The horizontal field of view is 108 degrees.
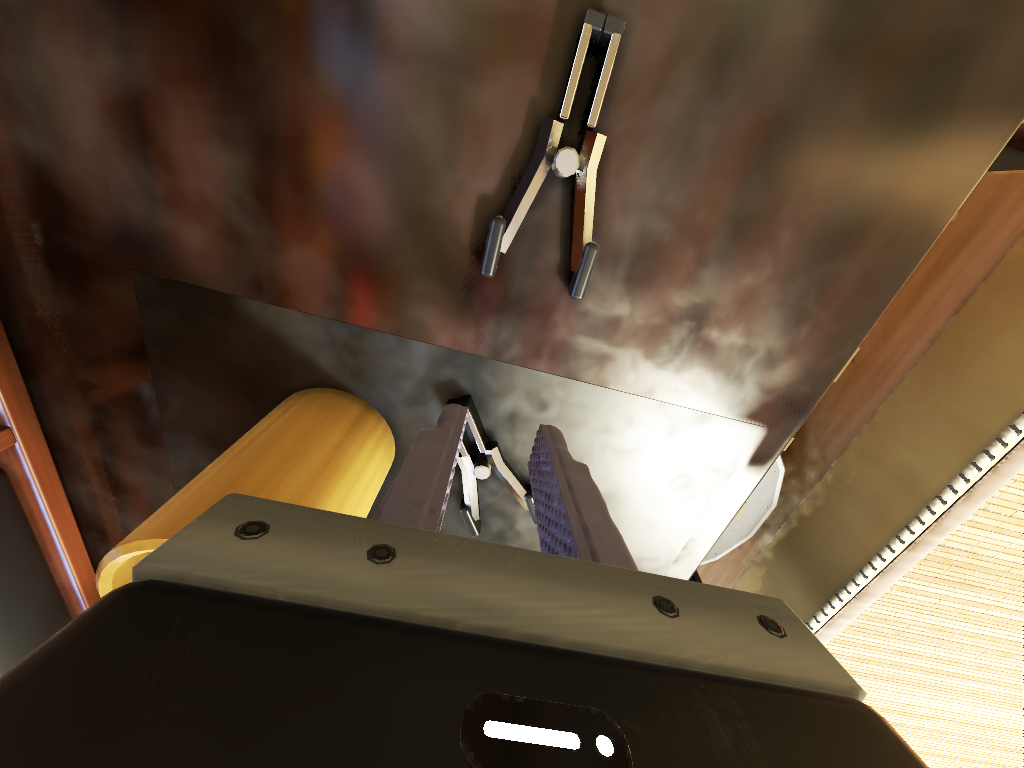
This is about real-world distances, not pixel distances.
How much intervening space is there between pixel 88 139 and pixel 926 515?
3.784ft

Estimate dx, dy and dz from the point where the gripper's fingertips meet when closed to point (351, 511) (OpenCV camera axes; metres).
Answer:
(-0.077, 0.040, 0.013)

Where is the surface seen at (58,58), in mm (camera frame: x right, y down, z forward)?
(-205, -147, 171)

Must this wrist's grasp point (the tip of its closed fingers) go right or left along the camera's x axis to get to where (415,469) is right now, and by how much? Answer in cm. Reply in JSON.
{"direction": "left", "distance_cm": 2.2}

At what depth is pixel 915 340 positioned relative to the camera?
2.623 feet

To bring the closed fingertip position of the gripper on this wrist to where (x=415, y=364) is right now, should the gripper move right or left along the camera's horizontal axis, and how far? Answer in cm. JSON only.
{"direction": "left", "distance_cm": 5.4}

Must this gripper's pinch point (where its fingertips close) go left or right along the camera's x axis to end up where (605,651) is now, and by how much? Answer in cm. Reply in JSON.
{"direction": "right", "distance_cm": 2.0}

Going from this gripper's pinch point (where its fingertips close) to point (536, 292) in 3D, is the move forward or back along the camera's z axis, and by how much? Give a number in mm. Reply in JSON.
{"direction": "forward", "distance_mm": 29}

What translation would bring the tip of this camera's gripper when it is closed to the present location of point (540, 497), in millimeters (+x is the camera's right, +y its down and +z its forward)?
(18, 18, -38)

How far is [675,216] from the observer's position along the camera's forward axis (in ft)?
0.635

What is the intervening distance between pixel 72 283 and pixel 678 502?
0.409 meters

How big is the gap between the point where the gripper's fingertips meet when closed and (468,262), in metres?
0.097

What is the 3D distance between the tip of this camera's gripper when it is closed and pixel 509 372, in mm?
61

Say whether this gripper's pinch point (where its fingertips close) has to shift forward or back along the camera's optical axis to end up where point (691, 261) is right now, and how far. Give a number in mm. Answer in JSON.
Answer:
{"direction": "forward", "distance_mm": 19}

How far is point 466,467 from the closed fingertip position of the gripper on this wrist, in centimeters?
8.0

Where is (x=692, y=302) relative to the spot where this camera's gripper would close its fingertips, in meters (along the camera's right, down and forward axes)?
(0.109, -0.072, 0.029)

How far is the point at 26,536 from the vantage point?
0.272 m

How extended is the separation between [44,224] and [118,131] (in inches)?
2.91

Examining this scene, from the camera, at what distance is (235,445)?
0.194m

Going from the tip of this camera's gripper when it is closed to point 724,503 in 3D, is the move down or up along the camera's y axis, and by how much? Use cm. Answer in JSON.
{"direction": "down", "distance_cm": 6.3}
